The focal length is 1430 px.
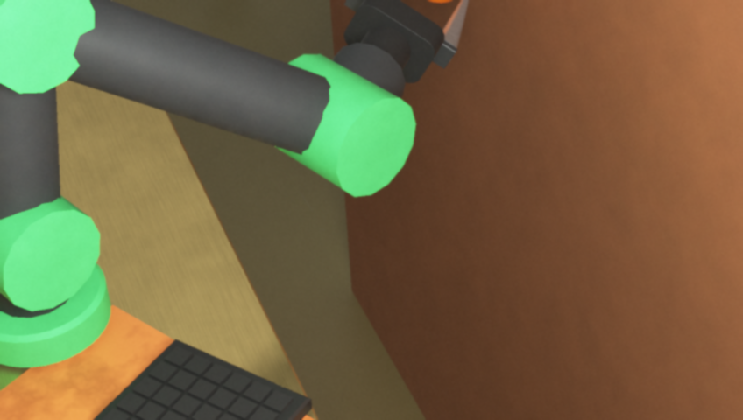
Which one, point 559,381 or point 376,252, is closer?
point 559,381

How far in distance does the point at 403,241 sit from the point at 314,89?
2.901 feet

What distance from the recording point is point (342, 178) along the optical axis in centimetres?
111.8

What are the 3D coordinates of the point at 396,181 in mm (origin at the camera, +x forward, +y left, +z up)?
(1937, -34, 39)

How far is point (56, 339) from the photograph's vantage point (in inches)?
43.77

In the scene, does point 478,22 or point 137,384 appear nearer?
point 137,384

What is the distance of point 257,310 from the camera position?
3.832ft

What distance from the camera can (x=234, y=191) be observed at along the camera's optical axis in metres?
2.580

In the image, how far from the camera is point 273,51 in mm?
2939

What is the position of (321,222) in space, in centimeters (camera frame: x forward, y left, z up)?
(249.8, 8.7, -2.2)

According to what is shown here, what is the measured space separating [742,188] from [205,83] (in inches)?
16.08

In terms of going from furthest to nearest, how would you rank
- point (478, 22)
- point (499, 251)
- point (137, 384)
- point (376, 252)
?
point (376, 252) → point (499, 251) → point (478, 22) → point (137, 384)

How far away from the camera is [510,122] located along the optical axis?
148.0 cm

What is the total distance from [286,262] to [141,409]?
135.9cm

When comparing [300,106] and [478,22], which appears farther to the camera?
[478,22]

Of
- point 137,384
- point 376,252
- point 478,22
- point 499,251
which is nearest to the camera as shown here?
point 137,384

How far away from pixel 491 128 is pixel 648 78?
0.388 m

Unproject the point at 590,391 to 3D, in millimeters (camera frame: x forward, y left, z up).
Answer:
(1467, -226, -187)

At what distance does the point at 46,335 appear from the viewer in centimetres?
110.8

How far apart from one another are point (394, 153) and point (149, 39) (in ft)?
0.747

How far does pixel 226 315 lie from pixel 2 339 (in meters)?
0.178

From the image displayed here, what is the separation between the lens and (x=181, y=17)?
306.2 cm

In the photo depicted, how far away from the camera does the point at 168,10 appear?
3.084 m
